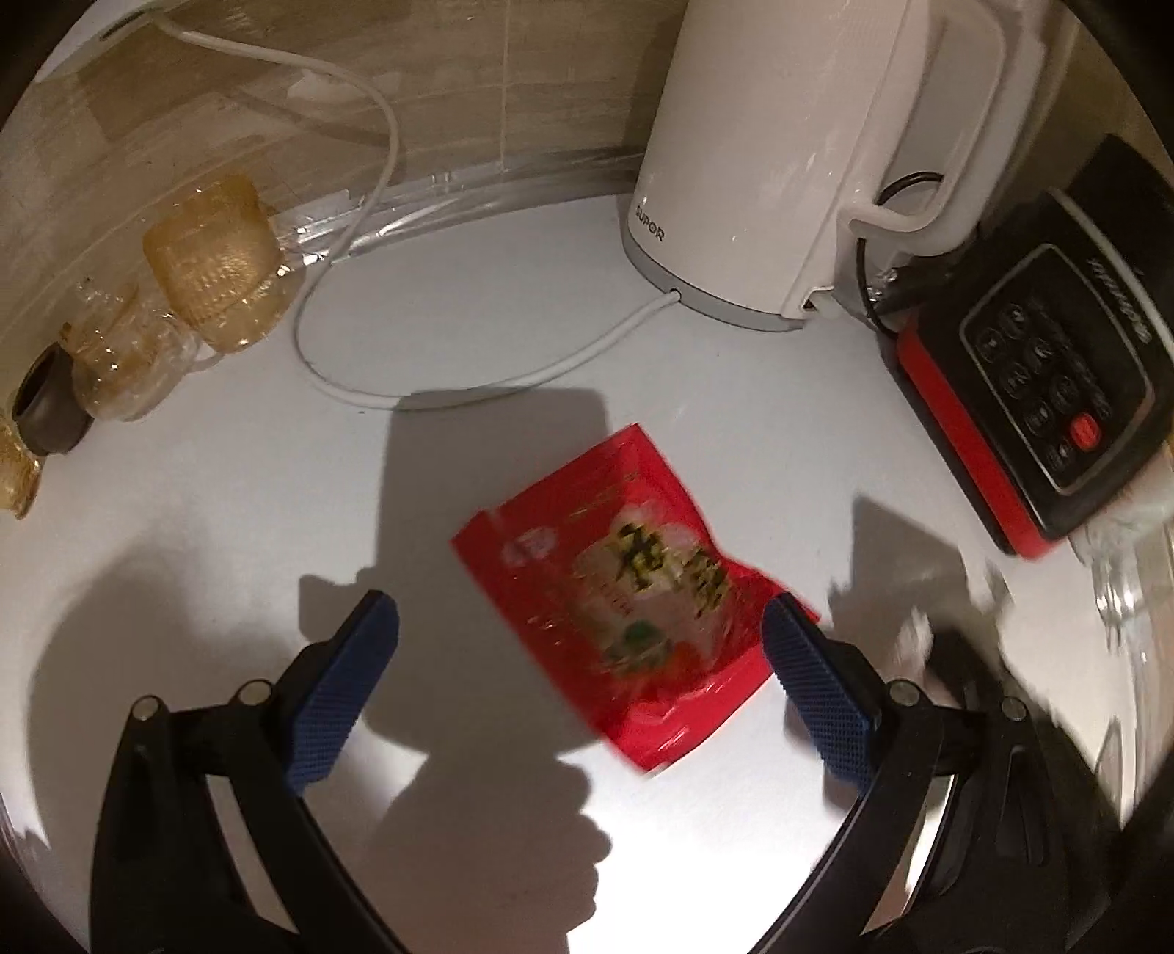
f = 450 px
x, y, z in centimeters of the red snack wrapper relative to the camera (x right, y down, z forward)?
(0.8, 3.1, 16.1)
The camera defines the axes x right, y down, z forward. What's the position of the white kettle relative to it in centimeters?
(9.7, -14.4, 16.6)
